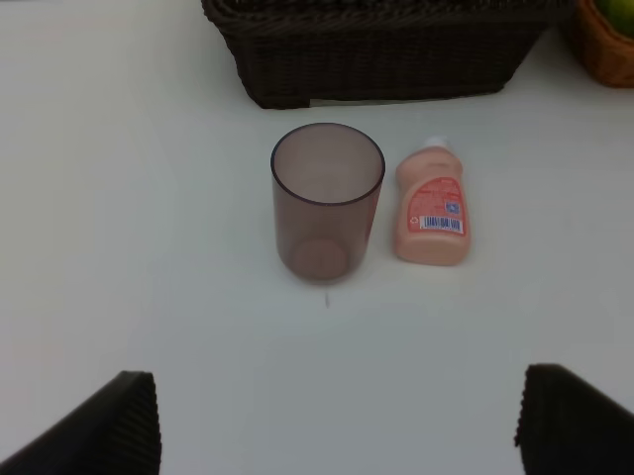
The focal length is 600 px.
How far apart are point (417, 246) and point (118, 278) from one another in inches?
8.20

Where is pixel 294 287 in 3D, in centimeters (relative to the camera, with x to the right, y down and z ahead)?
(-1.9, 3.2, 41.9)

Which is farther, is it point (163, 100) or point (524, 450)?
point (163, 100)

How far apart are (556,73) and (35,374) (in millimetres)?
509

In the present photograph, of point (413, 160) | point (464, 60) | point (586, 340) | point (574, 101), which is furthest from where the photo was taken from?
point (574, 101)

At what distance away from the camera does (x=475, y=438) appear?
35.9 cm

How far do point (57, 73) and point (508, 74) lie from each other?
0.397m

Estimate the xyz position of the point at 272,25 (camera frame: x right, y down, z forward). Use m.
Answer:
(-0.036, -0.157, 0.439)

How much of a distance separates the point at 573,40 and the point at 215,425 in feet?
1.596

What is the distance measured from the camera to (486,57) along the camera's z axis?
0.503m

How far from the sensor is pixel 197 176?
1.564 ft

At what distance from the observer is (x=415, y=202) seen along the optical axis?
1.425 ft

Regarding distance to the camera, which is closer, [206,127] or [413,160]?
[413,160]

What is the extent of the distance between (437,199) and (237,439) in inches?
8.43

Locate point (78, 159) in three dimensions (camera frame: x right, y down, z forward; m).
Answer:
(-0.192, -0.065, 0.479)

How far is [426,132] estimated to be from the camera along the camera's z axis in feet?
1.710

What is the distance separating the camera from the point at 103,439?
9.7cm

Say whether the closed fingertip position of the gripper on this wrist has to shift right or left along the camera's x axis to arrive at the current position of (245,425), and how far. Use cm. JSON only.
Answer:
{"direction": "left", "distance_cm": 4.9}

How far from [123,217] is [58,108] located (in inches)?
5.35

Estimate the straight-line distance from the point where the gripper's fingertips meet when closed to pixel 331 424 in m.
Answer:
0.250

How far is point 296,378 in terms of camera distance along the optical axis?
37.8cm

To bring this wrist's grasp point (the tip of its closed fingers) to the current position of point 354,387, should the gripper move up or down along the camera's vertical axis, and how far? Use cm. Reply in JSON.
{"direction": "down", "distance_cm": 6.1}

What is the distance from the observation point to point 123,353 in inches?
15.06

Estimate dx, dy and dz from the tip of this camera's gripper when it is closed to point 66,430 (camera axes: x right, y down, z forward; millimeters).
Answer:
(-43, 0, -29)

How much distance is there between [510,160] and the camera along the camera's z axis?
505mm

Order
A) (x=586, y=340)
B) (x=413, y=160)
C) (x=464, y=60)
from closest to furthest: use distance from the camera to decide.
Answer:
1. (x=586, y=340)
2. (x=413, y=160)
3. (x=464, y=60)

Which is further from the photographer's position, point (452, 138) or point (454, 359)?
point (452, 138)
